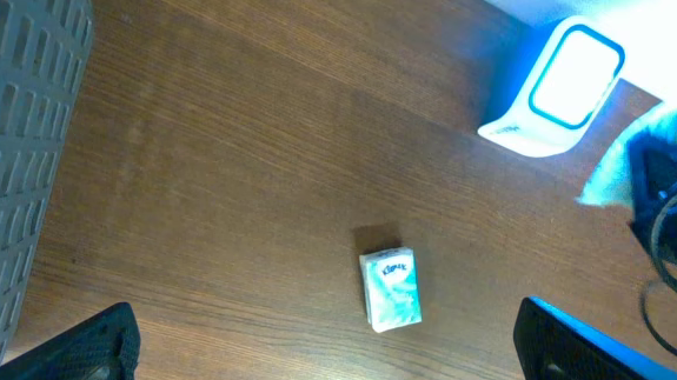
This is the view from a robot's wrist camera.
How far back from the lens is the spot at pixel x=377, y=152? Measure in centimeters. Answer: Close to 40.4 cm.
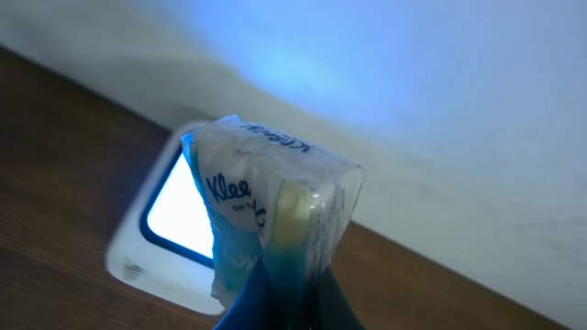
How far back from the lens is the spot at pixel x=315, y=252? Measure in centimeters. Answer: Close to 7.3 cm.
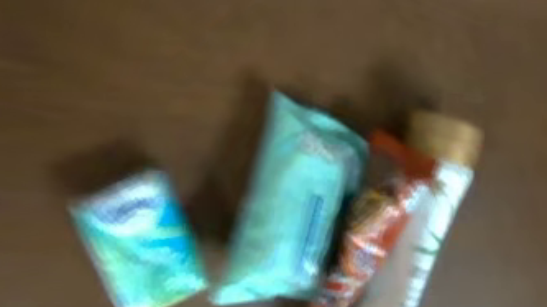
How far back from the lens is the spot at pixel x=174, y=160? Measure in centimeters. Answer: Close to 33.4 cm.
